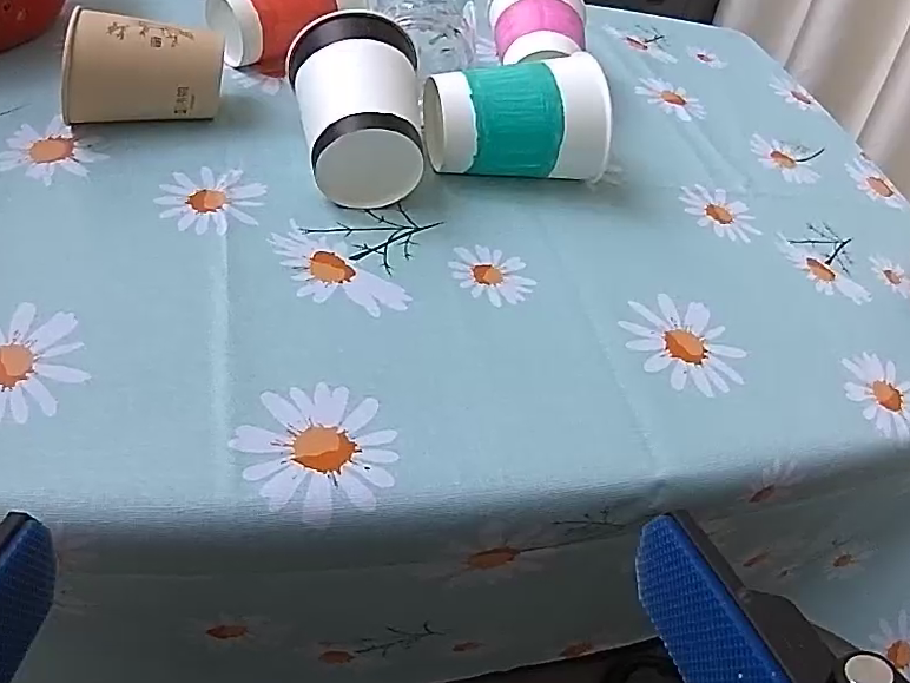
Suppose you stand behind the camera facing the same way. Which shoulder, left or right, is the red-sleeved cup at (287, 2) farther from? right
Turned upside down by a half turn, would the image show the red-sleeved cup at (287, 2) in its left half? no
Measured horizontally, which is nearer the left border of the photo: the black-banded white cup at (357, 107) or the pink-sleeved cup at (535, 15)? the black-banded white cup
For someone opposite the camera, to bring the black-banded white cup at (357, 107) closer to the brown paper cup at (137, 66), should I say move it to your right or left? right
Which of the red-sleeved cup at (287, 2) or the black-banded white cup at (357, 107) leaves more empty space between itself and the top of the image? the black-banded white cup
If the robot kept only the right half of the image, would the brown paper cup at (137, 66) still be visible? no
